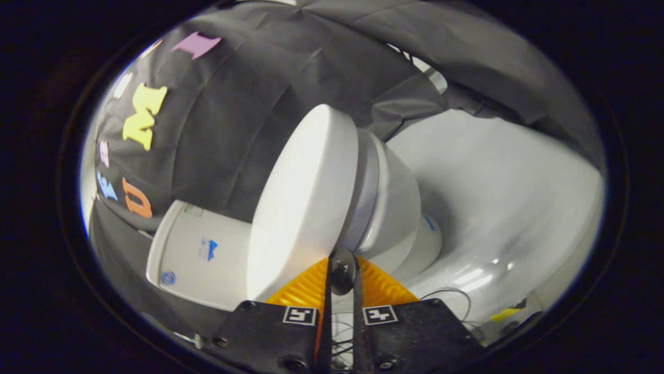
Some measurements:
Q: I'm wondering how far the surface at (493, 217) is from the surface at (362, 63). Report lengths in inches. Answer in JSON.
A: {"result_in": 33.5}
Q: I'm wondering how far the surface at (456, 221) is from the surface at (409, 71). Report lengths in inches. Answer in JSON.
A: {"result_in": 30.2}
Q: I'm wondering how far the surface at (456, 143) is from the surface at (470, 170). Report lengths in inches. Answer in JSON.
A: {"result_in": 6.5}
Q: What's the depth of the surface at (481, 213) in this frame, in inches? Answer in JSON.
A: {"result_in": 14.6}
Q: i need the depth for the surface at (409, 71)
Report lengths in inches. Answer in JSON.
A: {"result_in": 23.3}
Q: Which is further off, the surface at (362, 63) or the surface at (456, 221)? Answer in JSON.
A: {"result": "surface at (362, 63)"}
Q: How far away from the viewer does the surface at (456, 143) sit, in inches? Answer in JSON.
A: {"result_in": 21.8}
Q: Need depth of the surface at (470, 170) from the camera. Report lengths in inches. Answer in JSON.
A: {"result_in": 18.1}
